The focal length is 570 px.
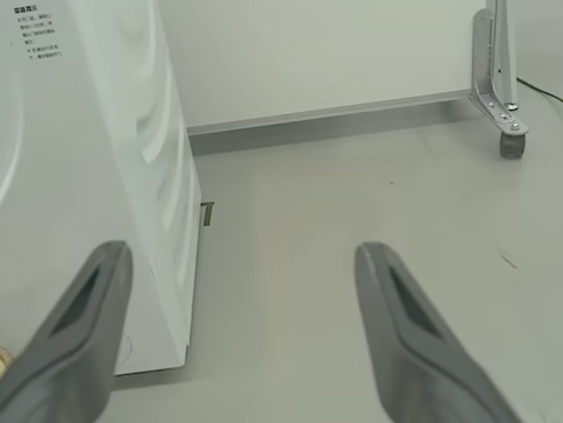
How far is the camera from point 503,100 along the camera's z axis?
49.44 inches

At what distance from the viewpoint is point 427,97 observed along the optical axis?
1.253m

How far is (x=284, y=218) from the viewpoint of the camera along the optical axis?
104.9cm

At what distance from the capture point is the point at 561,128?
124.5 centimetres

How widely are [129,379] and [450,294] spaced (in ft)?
1.495

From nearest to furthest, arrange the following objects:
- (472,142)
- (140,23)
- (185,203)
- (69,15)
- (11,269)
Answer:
(69,15) < (11,269) < (140,23) < (185,203) < (472,142)

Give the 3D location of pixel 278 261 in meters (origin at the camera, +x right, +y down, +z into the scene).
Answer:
(-0.006, 0.080, 0.934)

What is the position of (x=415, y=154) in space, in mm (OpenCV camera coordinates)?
(266, -114, 1208)

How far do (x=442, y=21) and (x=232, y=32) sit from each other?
0.401m

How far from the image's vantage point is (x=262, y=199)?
111.0cm

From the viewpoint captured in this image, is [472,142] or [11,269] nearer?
[11,269]

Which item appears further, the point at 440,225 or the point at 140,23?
the point at 440,225

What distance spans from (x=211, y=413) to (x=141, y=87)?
40.0 centimetres

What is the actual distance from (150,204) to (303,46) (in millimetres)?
644

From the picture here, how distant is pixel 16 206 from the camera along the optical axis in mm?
555

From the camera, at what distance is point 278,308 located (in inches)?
32.86

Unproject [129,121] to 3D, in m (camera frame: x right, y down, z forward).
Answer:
(-0.158, -0.094, 0.598)

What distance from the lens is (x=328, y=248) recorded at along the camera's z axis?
95.4 centimetres

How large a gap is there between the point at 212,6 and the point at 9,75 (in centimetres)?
66.0

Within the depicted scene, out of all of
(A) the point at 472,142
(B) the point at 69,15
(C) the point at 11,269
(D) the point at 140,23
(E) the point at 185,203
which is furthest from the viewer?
(A) the point at 472,142

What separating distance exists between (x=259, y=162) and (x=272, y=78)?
0.570ft

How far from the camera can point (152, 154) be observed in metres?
0.693

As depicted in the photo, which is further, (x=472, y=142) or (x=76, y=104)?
(x=472, y=142)
